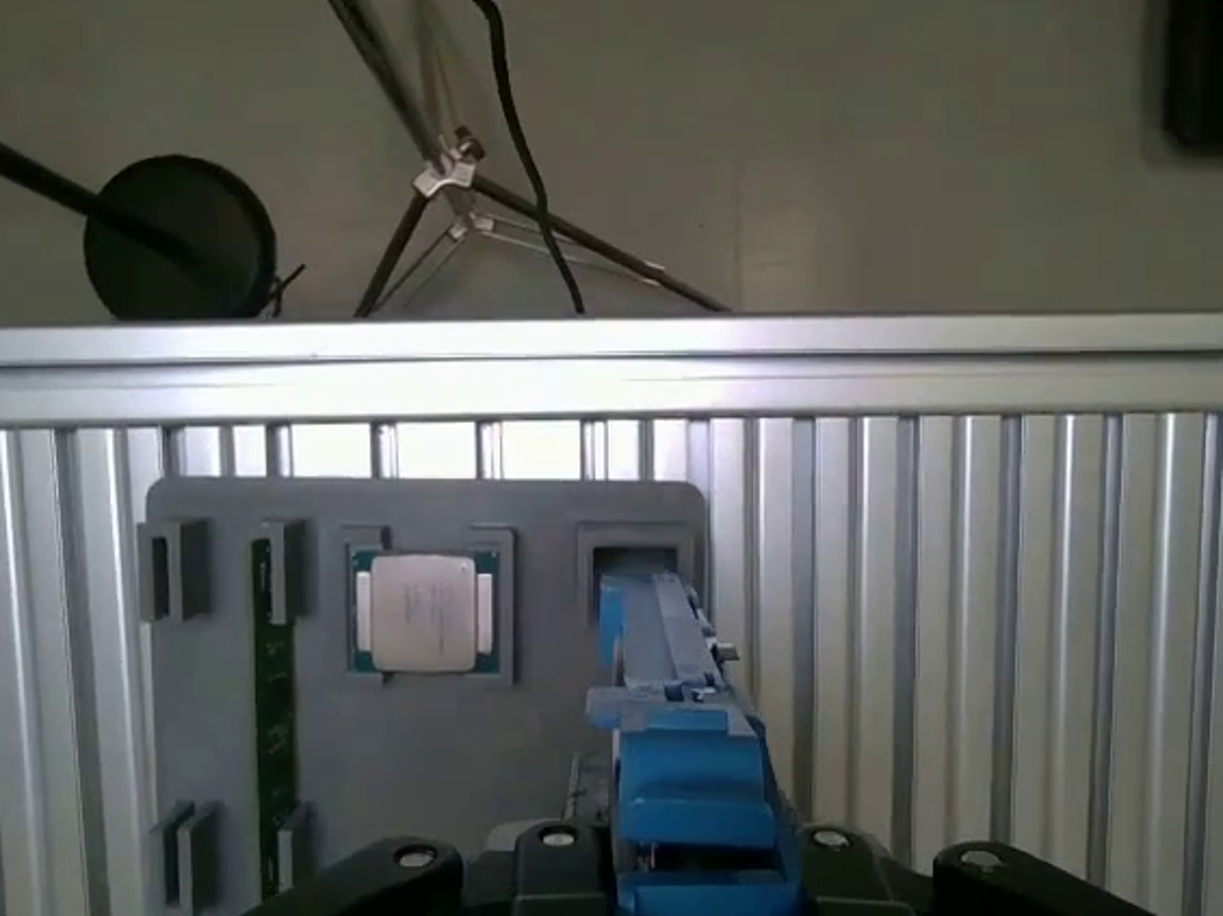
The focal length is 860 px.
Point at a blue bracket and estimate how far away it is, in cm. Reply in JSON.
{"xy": [708, 884], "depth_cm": 10.0}
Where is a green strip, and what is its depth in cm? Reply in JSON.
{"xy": [275, 639], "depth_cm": 30.3}
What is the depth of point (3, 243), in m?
1.091
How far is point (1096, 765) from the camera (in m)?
0.335
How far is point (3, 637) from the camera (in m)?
0.317
